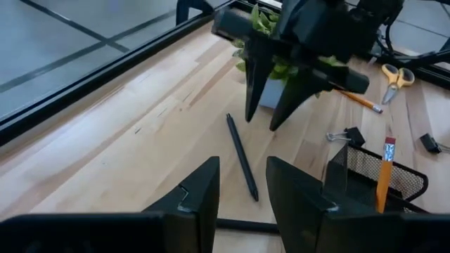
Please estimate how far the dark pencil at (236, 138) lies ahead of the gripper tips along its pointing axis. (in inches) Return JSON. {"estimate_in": 8.2}
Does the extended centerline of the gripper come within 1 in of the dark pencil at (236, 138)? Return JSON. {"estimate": false}
